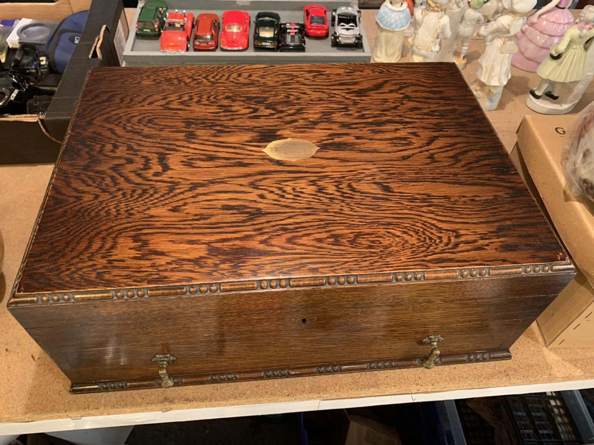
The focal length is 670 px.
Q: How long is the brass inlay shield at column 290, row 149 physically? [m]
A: about 0.053 m
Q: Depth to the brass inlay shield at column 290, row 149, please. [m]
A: about 0.619 m
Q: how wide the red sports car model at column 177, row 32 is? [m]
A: about 0.032 m
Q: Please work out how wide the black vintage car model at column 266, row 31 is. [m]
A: about 0.030 m
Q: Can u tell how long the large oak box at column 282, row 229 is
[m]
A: about 0.450 m
